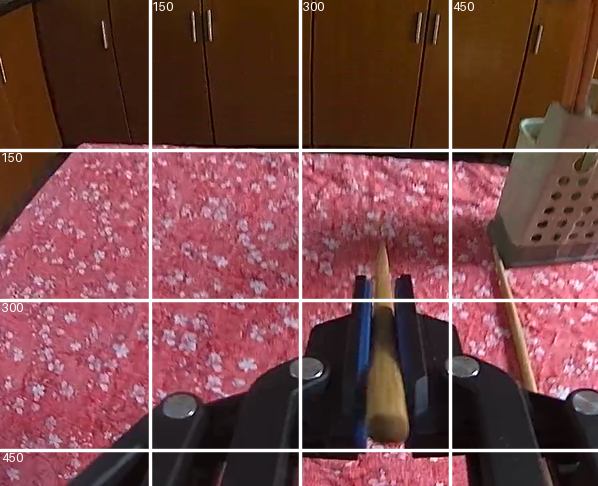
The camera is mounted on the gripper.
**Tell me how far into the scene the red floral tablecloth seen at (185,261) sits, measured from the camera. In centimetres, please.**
32.2 cm

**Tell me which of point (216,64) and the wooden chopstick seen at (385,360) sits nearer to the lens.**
the wooden chopstick seen at (385,360)

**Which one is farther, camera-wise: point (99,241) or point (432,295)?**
point (99,241)

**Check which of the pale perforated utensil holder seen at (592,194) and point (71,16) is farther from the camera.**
point (71,16)

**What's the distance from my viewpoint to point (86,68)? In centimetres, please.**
137.7 cm

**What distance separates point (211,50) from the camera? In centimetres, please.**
129.9 cm

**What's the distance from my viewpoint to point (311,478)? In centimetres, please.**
19.9 cm

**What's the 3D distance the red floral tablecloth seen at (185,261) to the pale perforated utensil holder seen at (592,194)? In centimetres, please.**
32.0 cm

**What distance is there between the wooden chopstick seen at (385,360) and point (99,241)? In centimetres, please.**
32.0 cm

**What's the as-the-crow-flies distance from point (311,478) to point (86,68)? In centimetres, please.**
166.5 cm

